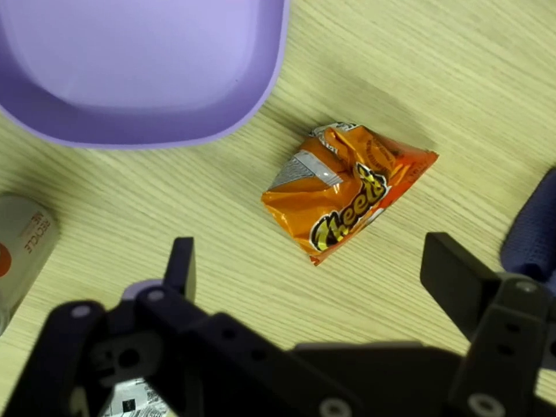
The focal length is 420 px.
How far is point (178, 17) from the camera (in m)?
0.260
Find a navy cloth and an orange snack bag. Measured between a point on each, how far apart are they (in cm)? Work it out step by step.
Navy cloth: at (551, 225), depth ≈ 32.2 cm
Orange snack bag: at (347, 191), depth ≈ 24.5 cm
Offset in the image plane ≈ 17.7 cm
Depth offset = 32.2 - 24.5 = 7.7 cm
Distance = √(offset in the image plane² + depth offset²) = √(17.7² + 7.7²) = 19.3 cm
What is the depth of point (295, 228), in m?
0.250
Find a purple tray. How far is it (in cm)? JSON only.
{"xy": [134, 63], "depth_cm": 27.0}
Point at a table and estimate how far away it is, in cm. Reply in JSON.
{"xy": [214, 203], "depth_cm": 31.9}
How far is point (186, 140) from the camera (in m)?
0.266
